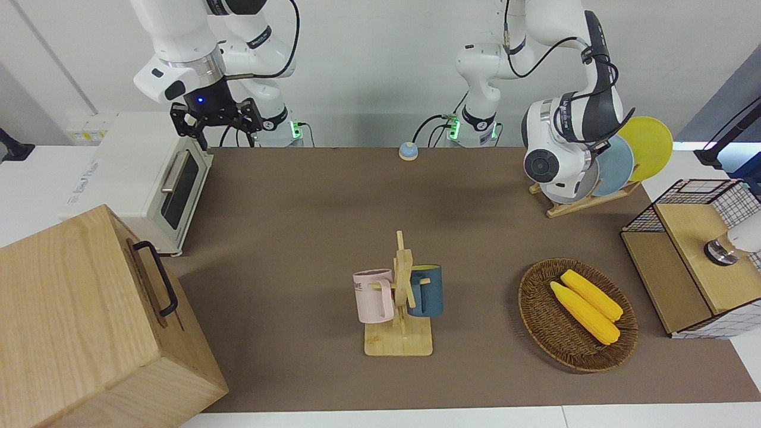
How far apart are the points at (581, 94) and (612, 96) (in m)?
0.053
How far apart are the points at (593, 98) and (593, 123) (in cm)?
4.6
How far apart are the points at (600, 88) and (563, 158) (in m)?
0.140
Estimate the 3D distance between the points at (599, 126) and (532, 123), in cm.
12.5
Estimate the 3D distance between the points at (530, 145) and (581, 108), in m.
0.112
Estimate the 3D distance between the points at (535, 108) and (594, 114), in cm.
12.0
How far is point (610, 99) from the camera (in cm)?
67.2
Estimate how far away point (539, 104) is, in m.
0.765
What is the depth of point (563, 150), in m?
0.739
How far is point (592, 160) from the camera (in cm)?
85.8
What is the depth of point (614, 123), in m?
0.683
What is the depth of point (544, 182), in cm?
75.9
